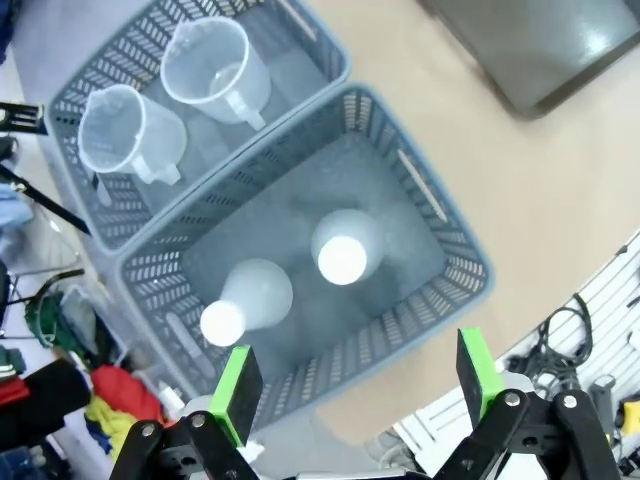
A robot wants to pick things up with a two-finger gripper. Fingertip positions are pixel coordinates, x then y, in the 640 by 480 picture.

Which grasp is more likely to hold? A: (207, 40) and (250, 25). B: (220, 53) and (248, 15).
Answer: B

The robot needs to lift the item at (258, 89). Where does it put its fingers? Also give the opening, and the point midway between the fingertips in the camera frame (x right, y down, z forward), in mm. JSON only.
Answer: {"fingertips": [[217, 86], [220, 129]], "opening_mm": 47, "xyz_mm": [-105, -140, 342]}

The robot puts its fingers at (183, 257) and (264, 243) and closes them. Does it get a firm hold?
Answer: No

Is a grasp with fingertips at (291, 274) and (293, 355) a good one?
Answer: No

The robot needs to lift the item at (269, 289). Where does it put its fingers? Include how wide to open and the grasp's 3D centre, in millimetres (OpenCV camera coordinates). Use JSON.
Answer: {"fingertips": [[218, 284], [261, 332]], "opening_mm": 60, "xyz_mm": [-76, 58, 326]}

